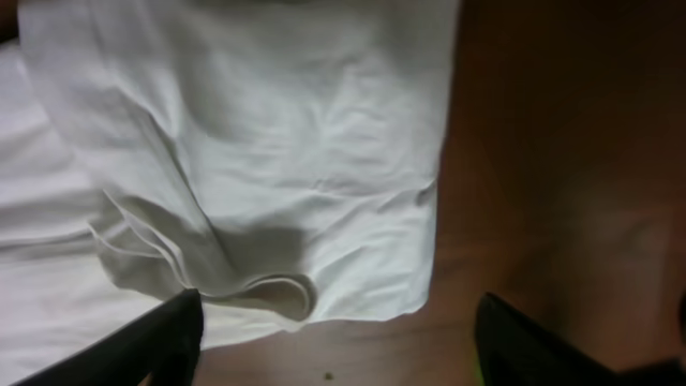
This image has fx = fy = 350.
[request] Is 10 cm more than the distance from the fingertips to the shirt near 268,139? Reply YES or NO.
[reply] YES
